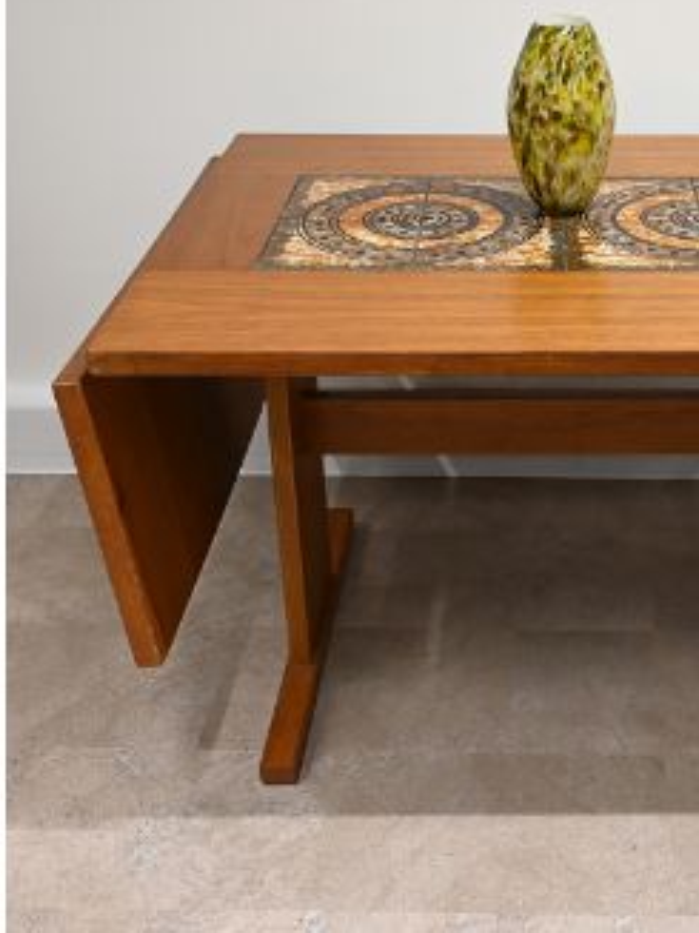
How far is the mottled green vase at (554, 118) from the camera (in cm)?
180.4
